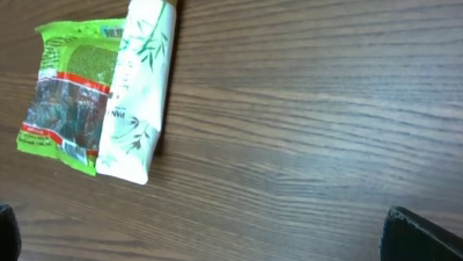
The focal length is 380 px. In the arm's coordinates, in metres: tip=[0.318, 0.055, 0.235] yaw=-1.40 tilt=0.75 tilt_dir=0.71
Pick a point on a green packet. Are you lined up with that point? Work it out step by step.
Green packet: pixel (60, 125)
Spot straight below the gripper: (327, 183)
Offset right in the image ≈ -0.284 m
Offset up in the image ≈ 0.056 m
Image right, in the arm's axes = (cos(yaw), sin(yaw)) = (cos(-1.40), sin(-1.40)) = (0.170, -0.985)
Image up, in the arm's axes = (-sin(yaw), cos(yaw)) = (0.985, 0.170)
Move = offset right · image right + offset up · image up = -0.284 · (0.170, -0.985) + 0.056 · (0.985, 0.170) = (0.007, 0.289) m
Target = tip + move = (0.318, 0.055) + (0.007, 0.289) = (0.325, 0.344) m
Distance to move = √(0.007² + 0.289²) = 0.289 m
Lined up (within 0.02 m)? 0.289 ≥ 0.02, so no
